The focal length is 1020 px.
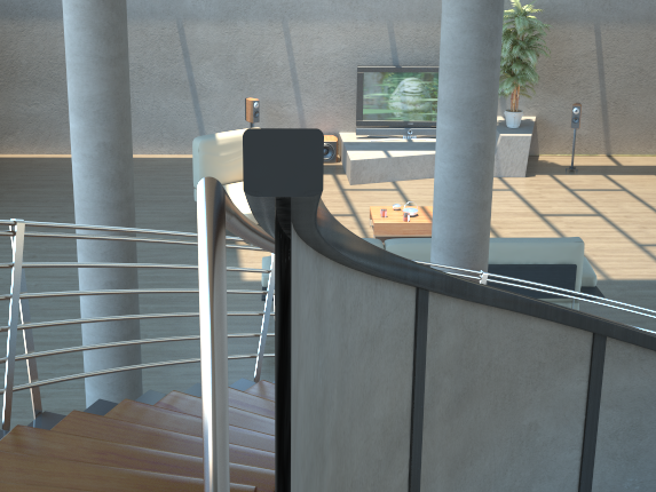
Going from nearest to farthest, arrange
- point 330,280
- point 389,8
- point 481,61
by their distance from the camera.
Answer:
point 330,280
point 481,61
point 389,8

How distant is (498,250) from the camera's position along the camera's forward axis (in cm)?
890

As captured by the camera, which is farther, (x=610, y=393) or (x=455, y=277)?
(x=610, y=393)

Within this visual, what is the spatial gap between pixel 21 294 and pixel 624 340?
315 centimetres

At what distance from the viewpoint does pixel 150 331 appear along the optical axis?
927 centimetres

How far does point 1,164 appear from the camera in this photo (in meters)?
14.4

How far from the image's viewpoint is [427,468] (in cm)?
410

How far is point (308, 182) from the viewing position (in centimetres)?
130

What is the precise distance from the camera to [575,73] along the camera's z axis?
14.8m

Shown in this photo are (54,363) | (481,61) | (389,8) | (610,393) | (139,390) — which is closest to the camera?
(610,393)

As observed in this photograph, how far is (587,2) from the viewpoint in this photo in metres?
14.5

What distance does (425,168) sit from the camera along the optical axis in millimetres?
13926

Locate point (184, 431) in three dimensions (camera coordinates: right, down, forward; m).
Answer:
(-0.55, 0.71, 3.98)

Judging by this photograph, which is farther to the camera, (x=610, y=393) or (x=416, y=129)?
(x=416, y=129)

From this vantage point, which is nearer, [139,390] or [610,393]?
[610,393]

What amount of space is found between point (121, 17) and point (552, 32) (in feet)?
32.2

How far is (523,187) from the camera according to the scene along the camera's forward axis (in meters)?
13.7

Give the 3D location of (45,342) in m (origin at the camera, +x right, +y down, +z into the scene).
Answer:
(-2.49, 0.85, 9.02)

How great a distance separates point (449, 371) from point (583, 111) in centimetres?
1167

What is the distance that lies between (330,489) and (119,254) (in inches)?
156

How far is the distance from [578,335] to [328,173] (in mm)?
9266

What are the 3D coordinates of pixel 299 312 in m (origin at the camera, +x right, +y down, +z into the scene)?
(-0.06, 0.13, 2.02)

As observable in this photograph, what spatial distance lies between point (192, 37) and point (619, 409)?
33.7 feet
